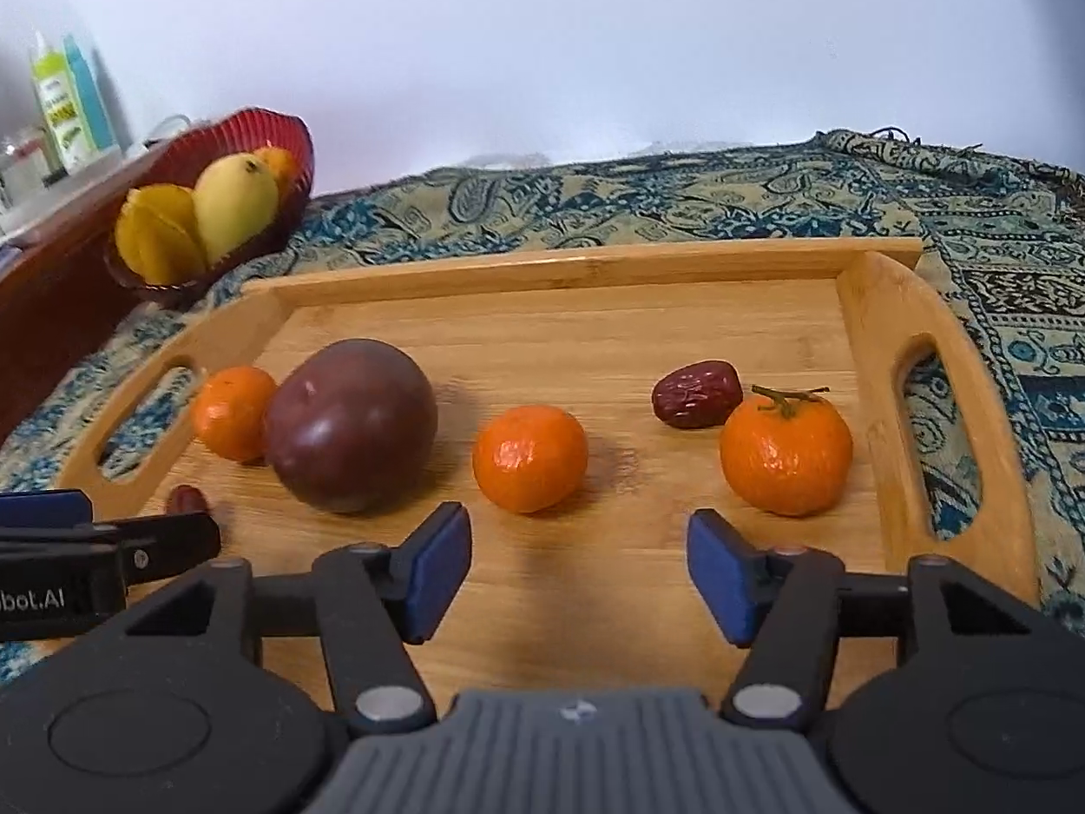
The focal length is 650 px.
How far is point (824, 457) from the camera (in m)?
0.175
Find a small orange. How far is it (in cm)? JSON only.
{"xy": [533, 452], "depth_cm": 19.3}
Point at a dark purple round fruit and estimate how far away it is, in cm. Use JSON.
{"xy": [354, 416], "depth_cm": 20.1}
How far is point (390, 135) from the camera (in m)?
0.651
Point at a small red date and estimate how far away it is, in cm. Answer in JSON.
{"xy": [701, 393], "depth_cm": 21.5}
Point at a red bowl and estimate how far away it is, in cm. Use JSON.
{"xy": [248, 130], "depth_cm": 54.0}
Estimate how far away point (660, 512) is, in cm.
19.7
